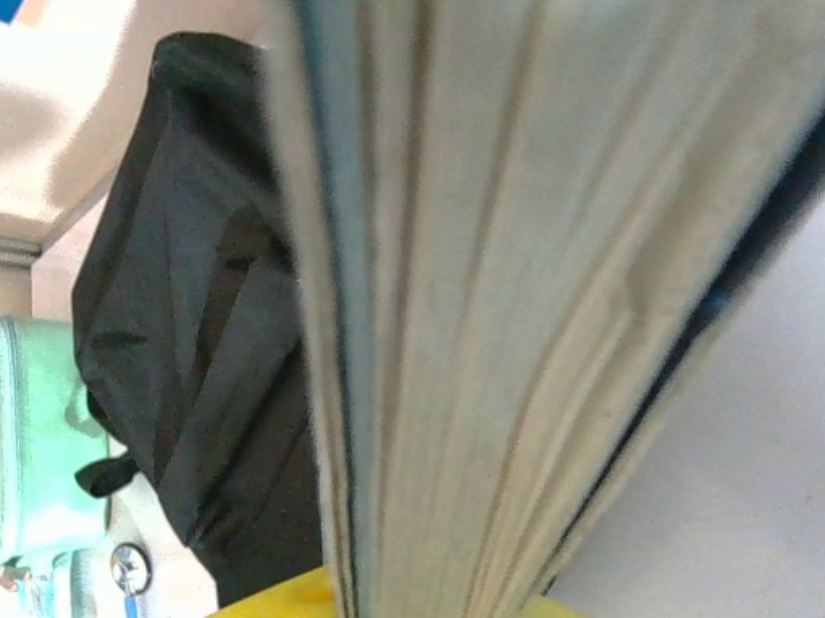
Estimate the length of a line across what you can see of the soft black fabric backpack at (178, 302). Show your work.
Physical size ≈ 32.3 cm
Edges: (153, 60), (207, 568)
Size in the image = √((207 − 153)² + (568 − 60)²) = 511 px
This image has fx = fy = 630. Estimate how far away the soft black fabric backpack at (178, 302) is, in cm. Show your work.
Depth = focal length × physical size ÷ size in the image = 630 × 32.3 ÷ 511 = 39.8 cm
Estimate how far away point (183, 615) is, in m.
0.500
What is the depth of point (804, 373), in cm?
22.0
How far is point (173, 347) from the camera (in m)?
0.409
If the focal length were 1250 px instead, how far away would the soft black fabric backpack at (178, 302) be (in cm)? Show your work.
Depth = focal length × physical size ÷ size in the image = 1250 × 32.3 ÷ 511 = 79.0 cm
